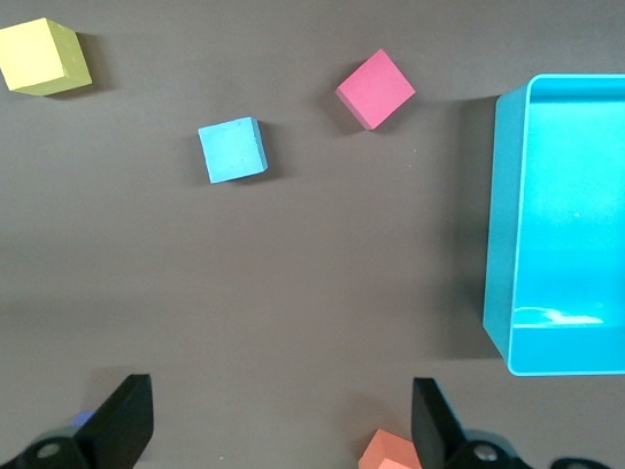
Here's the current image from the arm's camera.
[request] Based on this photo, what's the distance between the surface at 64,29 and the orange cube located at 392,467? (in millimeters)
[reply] About 645 millimeters, straight-line.
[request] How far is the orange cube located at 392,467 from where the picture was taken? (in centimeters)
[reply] About 55.9 centimeters from the camera.
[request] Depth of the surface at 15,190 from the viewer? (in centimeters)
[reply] The depth is 55.0 centimeters.
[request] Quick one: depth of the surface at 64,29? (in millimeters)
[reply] The depth is 486 millimeters.
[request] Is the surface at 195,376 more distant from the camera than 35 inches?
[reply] no
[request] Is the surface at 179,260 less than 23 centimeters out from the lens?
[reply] no
